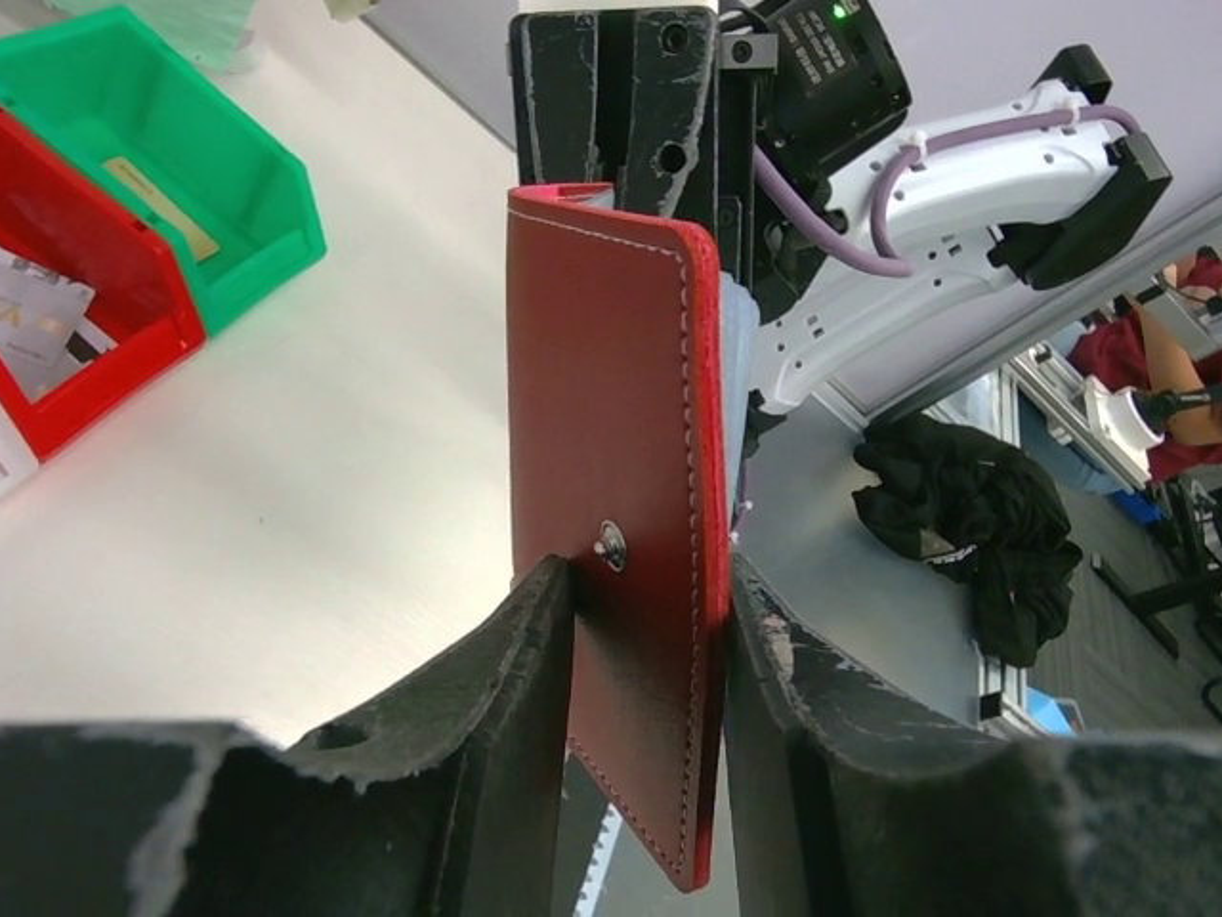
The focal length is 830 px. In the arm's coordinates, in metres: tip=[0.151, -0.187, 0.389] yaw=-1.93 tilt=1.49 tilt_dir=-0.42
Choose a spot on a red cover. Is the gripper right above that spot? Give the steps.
Red cover: at (610, 272)
Spot straight below the gripper: (213, 846)
Error right in the picture ≈ -0.031 m, after correcting for the viewing angle (in raw pixels, the point is right of the landing spot)
Error up in the picture ≈ 0.026 m
Picture right, in the arm's axes = (cos(yaw), sin(yaw)) = (cos(-1.93), sin(-1.93)) = (-0.352, -0.936)
Picture up, in the arm's axes = (-sin(yaw), cos(yaw)) = (0.936, -0.352)
Move = error right * picture right + error up * picture up = -0.031 * (-0.352, -0.936) + 0.026 * (0.936, -0.352) = (0.035, 0.020) m
New position = tip + move = (0.151, -0.187) + (0.035, 0.020) = (0.186, -0.167) m
Length of the move = sqrt(0.035^2 + 0.020^2) = 0.040 m
Lined up (within 0.02 m)? 0.040 >= 0.02, so no
